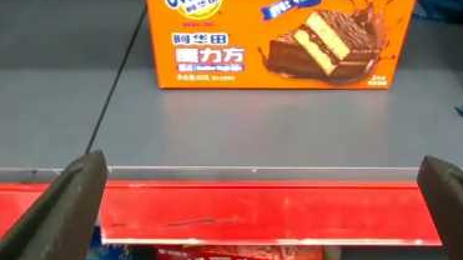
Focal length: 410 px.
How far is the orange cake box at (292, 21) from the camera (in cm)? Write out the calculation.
True span ~ 17.3 cm
Opposite edges: (150, 21), (408, 21)
Apparent span = 408 - 150 = 258 px
Depth = focal length * true span / apparent span = 410 * 17.3 / 258 = 27.5 cm
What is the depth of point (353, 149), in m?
0.25
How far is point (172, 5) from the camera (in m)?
0.27
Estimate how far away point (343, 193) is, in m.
0.24
